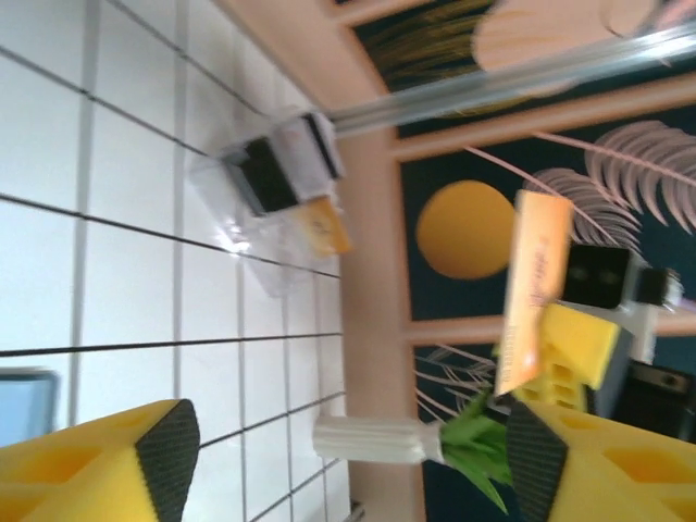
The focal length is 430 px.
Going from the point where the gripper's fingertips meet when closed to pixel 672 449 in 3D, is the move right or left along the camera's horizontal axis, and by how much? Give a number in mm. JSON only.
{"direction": "right", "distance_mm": 51}

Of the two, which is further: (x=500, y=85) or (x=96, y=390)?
(x=500, y=85)

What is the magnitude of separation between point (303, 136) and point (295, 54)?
27.3 cm

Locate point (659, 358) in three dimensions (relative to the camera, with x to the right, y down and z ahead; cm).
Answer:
(45.4, 13.7, 61.6)

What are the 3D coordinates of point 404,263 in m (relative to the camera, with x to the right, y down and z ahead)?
(0.108, 0.000, 0.803)

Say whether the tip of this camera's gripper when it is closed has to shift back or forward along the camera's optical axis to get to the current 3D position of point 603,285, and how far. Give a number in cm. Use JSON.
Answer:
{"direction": "forward", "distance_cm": 17.0}

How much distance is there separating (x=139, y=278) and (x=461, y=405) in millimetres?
573

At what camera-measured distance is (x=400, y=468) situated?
0.755 meters

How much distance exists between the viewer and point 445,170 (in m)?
0.798

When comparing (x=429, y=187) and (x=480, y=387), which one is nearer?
(x=480, y=387)

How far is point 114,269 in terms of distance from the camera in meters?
0.348

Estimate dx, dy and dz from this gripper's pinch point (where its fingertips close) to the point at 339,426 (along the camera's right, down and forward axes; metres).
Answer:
(-0.010, 0.204, 0.533)

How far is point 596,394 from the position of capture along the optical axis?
192 mm

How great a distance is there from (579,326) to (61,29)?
40.7cm

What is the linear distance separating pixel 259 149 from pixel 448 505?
64.8cm

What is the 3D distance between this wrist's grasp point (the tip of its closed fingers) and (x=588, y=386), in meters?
0.147

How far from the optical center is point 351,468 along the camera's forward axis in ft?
2.572

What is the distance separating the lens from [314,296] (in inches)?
26.76

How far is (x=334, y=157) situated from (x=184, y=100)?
172mm

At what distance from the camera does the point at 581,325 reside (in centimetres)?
19.6

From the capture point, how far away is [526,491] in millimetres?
85

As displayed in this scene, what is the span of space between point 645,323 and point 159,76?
0.451 metres

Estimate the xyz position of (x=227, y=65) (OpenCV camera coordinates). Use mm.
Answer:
(-144, -242, 523)

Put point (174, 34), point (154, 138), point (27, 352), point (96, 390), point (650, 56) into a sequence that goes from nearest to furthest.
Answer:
point (27, 352)
point (96, 390)
point (154, 138)
point (174, 34)
point (650, 56)

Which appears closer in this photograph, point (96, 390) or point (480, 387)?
point (96, 390)

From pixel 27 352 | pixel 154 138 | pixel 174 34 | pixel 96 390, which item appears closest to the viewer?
pixel 27 352

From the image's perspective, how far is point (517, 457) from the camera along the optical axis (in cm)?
8.9
